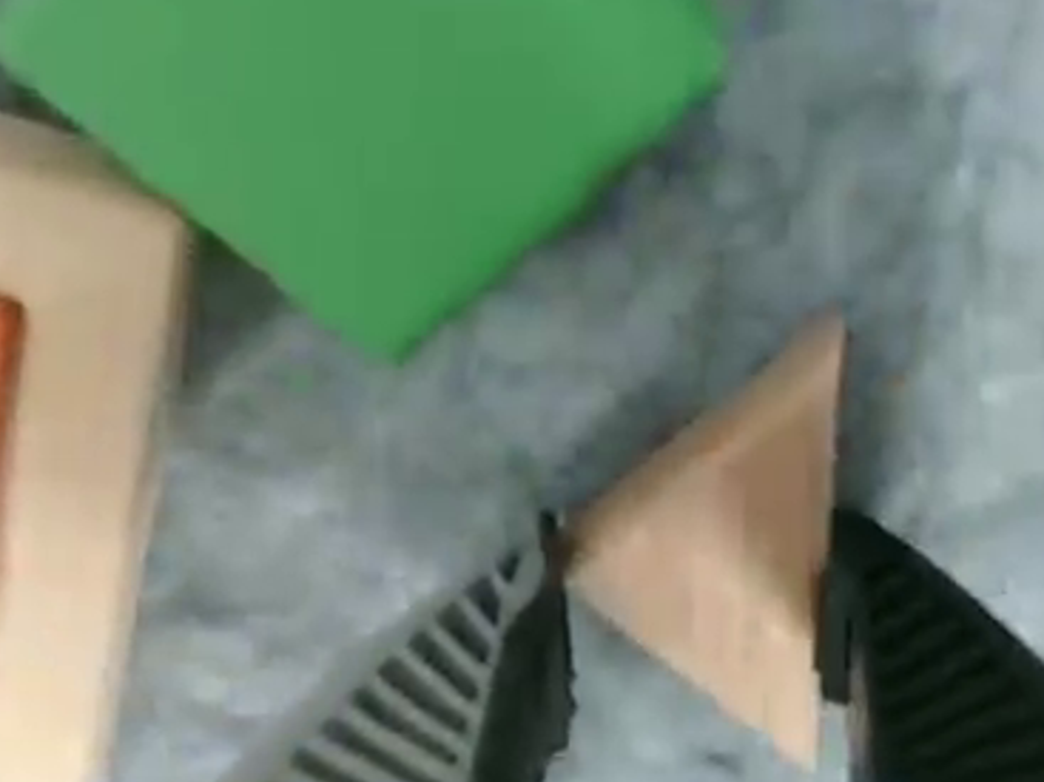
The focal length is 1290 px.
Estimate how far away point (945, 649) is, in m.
0.10
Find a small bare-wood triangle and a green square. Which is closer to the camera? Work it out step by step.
Small bare-wood triangle: pixel (723, 516), depth ≈ 10.9 cm
Green square: pixel (362, 18), depth ≈ 8.2 cm
Comparison: 8.2 < 10.9
Closer to the camera: green square
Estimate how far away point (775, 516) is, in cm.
11.0
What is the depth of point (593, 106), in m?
0.09
